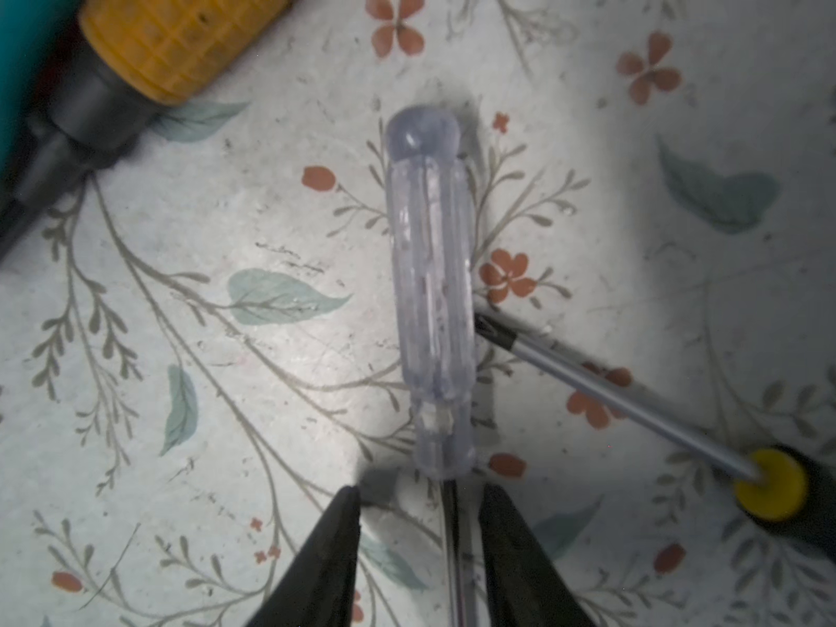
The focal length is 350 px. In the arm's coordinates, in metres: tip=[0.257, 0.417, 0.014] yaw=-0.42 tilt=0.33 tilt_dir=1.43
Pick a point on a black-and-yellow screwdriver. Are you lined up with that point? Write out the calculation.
Black-and-yellow screwdriver: at (774, 484)
Spot straight below the gripper: (418, 498)
Offset right in the picture ≈ 0.079 m
Offset up in the picture ≈ 0.017 m
Picture right, in the arm's axes = (cos(yaw), sin(yaw)) = (cos(-0.42), sin(-0.42)) = (0.913, -0.408)
Picture up, in the arm's axes = (-sin(yaw), cos(yaw)) = (0.408, 0.913)
Move = offset right × picture right + offset up × picture up = 0.079 × (0.913, -0.408) + 0.017 × (0.408, 0.913) = (0.079, -0.017) m
Goal = tip + move = (0.257, 0.417) + (0.079, -0.017) = (0.336, 0.400) m
Length of the move = √(0.079² + (-0.017)²) = 0.081 m
Lined up (within 0.02 m)? 0.081 ≥ 0.02, so no
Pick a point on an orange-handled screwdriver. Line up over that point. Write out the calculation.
Orange-handled screwdriver: at (177, 48)
Spot straight below the gripper: (418, 498)
Offset right in the picture ≈ -0.045 m
Offset up in the picture ≈ 0.100 m
Picture right, in the arm's axes = (cos(yaw), sin(yaw)) = (cos(-0.42), sin(-0.42)) = (0.913, -0.408)
Picture up, in the arm's axes = (-sin(yaw), cos(yaw)) = (0.408, 0.913)
Move = offset right × picture right + offset up × picture up = -0.045 × (0.913, -0.408) + 0.100 × (0.408, 0.913) = (0.000, 0.110) m
Goal = tip + move = (0.257, 0.417) + (0.000, 0.110) = (0.257, 0.527) m
Length of the move = √(0.000² + 0.110²) = 0.110 m
Already lined up (within 0.02 m)? 0.110 ≥ 0.02, so no
